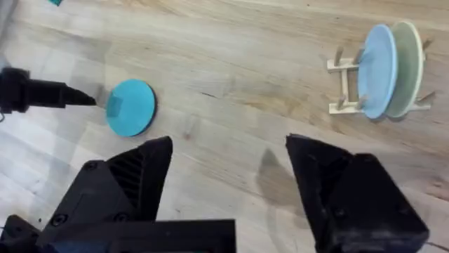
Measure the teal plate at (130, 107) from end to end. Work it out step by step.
Physical size ≈ 11.7 cm
Endpoints: (131, 79), (131, 136)
Apparent size = 136 - 79 = 57 px
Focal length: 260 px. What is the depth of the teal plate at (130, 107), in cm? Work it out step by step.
Depth = focal length * physical size / apparent size = 260 * 11.7 / 57 = 53.4 cm
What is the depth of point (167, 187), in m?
0.46
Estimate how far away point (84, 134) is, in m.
0.54
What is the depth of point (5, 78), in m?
0.36
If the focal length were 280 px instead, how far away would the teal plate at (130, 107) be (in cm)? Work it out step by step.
Depth = focal length * physical size / apparent size = 280 * 11.7 / 57 = 57.5 cm
